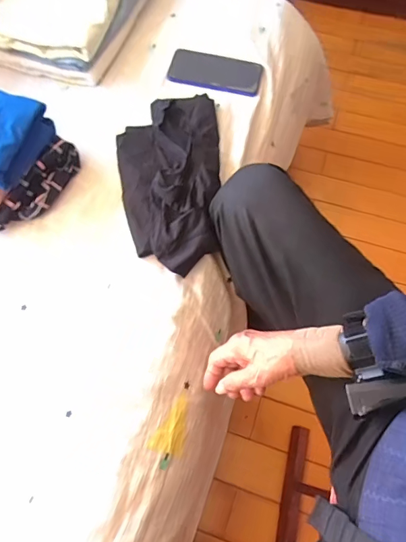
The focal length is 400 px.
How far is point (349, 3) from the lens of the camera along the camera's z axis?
1.52 metres

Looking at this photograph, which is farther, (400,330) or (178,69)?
(178,69)

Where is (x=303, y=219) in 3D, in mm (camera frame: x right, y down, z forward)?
(119, -61, 477)

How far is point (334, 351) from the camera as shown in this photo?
0.42 meters

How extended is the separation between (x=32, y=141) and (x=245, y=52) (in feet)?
1.41

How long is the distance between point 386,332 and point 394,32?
4.943ft

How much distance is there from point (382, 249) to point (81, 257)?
75.6 centimetres

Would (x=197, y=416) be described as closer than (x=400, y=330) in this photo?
No

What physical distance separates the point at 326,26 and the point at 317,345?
129.4cm

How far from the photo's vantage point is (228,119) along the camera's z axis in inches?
25.51

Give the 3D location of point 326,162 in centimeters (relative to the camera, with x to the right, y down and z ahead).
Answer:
(35.1, -30.7, 113.7)

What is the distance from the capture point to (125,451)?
45.0 cm

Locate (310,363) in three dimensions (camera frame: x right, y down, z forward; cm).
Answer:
(11.5, 9.8, 42.8)

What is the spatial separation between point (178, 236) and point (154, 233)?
3.3 centimetres

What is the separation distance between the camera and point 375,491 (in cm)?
34.9

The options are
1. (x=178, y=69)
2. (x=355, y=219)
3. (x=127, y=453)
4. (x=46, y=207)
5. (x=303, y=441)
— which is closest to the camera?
(x=127, y=453)

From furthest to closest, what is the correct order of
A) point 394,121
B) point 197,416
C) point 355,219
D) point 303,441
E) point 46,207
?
point 394,121, point 355,219, point 303,441, point 46,207, point 197,416

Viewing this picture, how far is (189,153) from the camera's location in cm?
58.6

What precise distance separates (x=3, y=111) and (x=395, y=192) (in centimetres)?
97.6

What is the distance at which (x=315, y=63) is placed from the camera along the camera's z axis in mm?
833

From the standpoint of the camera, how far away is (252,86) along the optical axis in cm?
74.1

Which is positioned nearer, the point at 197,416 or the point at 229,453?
the point at 197,416

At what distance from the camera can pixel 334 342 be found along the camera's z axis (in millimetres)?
422
